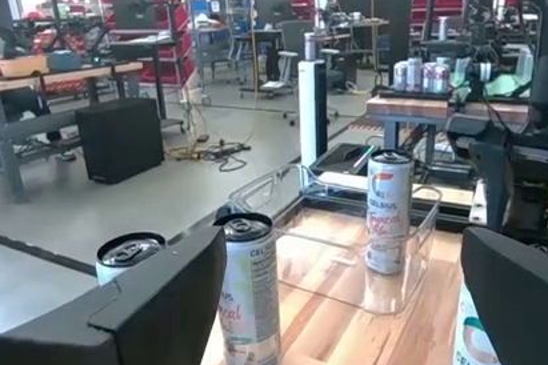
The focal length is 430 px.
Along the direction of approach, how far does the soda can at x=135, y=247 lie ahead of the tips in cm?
The along-axis distance from the fingertips to the soda can at x=135, y=247 works out to 21.1 cm.
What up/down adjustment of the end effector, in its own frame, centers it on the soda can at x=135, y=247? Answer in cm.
The TCP, moving up or down in gripper coordinates to center on the soda can at x=135, y=247, needs to go 12.1 cm down.
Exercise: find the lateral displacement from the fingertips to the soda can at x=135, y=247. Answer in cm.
In the left-right direction, the soda can at x=135, y=247 is displaced from the claw by 15.4 cm to the left.
